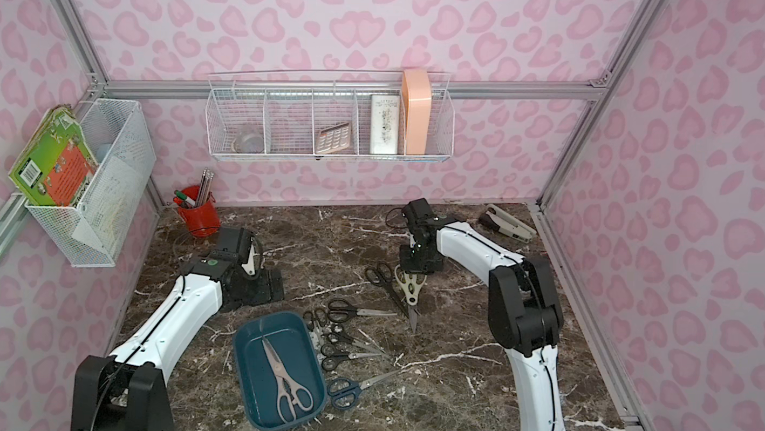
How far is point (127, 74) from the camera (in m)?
0.961
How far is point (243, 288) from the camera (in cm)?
72.9
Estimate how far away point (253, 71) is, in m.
0.960
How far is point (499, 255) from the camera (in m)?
0.657
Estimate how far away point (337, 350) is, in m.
0.932
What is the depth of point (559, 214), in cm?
122.1
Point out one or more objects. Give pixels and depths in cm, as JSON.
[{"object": "black scissors", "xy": [382, 275], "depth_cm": 106.1}, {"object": "pink handled scissors", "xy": [292, 397], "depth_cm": 85.4}, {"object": "red pen cup", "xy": [205, 221], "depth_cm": 116.6}, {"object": "blue handled scissors", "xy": [343, 392], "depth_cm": 86.7}, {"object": "tape roll in basket", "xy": [246, 143], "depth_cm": 95.0}, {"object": "white paper in basket", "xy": [113, 193], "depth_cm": 87.0}]
